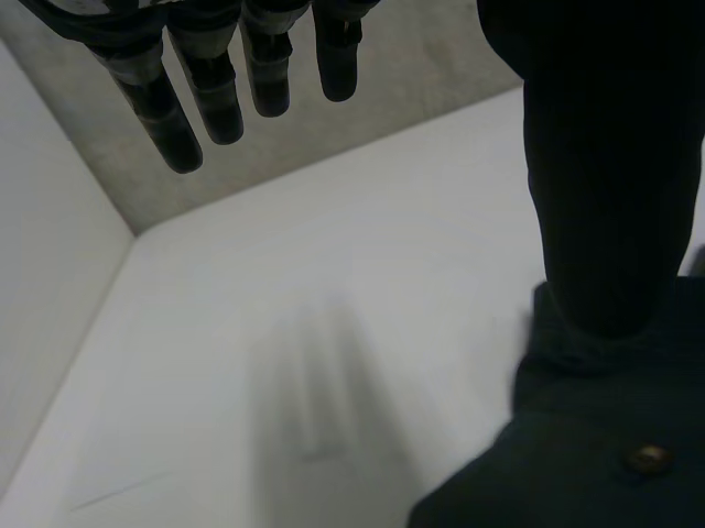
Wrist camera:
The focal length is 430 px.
Question: What's the camera's distance to the spot at pixel (171, 364)?
Answer: roughly 16.0 inches

Question: Depth reading at the spot at pixel (473, 31)?
Answer: roughly 27.9 inches

Question: Estimate how far from the lens the spot at pixel (215, 296) is.
Answer: roughly 19.1 inches

Question: Would you say the spot at pixel (391, 136) or the spot at pixel (299, 471) is farther from the camera?
Answer: the spot at pixel (391, 136)

